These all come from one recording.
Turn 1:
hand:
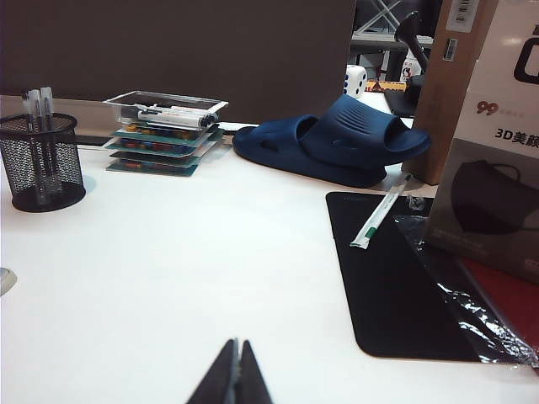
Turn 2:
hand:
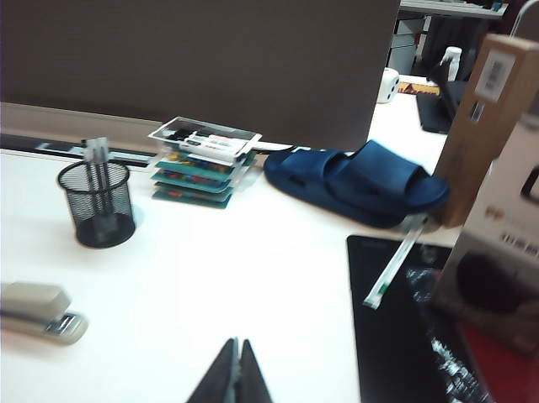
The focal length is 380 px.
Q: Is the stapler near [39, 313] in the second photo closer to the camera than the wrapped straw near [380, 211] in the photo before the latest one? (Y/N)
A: Y
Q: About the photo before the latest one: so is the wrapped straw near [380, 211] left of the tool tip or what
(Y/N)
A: N
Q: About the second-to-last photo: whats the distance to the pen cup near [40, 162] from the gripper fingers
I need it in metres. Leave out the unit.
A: 0.439
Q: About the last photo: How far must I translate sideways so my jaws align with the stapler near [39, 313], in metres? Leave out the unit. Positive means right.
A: -0.238
